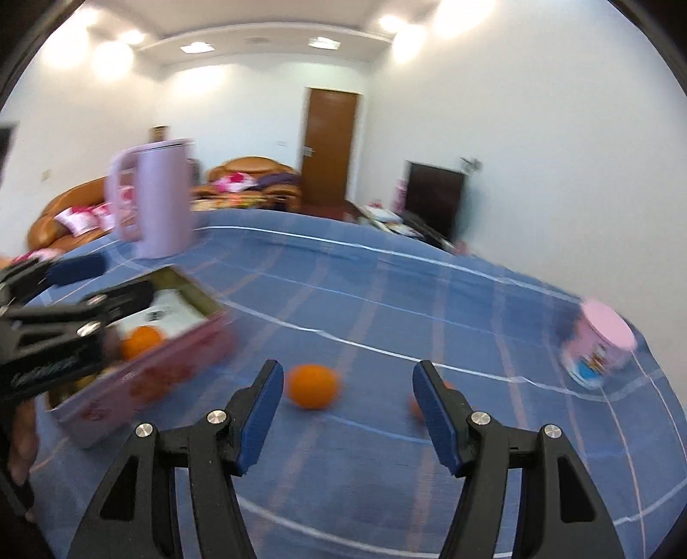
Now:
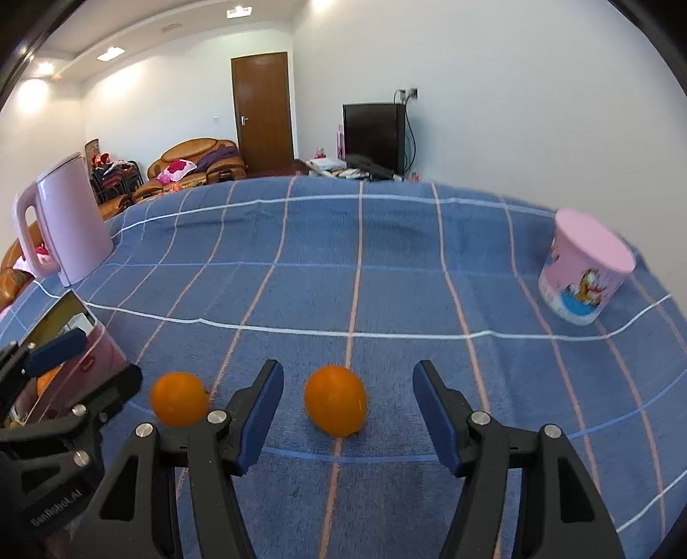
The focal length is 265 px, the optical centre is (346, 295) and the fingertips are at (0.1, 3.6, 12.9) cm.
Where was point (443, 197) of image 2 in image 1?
[501, 276]
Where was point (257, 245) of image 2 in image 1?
[355, 282]
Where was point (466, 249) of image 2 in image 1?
[512, 320]
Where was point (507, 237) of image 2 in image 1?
[544, 316]
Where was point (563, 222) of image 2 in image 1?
[587, 308]
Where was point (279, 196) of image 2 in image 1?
[380, 247]
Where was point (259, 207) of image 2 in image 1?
[362, 251]
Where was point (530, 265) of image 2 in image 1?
[558, 340]
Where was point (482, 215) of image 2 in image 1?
[528, 296]
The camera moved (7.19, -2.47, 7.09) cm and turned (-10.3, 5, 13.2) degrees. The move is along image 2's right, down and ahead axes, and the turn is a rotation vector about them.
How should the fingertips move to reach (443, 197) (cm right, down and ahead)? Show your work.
In image 1: (501, 276)
Lens distortion: too large to triangulate
Depth by eye ≈ 27.7 cm
Right of the camera ≈ 11.2 cm
Down from the camera ≈ -11.4 cm
From the fingertips = (right, down, depth) - fingertips = (11.2, -11.4, 27.7) - (0.1, 3.6, 12.9) = (11.1, -15.0, 14.8) cm
Between the fingers? no
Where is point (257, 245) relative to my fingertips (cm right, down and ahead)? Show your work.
In image 1: (355, 282)
Lens distortion: too large to triangulate
Depth by eye ≈ 29.0 cm
Right of the camera ≈ -10.3 cm
Down from the camera ≈ -5.8 cm
From the fingertips = (right, down, depth) - fingertips = (-10.3, -5.8, 29.0) - (0.1, 3.6, 12.9) = (-10.4, -9.4, 16.1) cm
Between the fingers? no
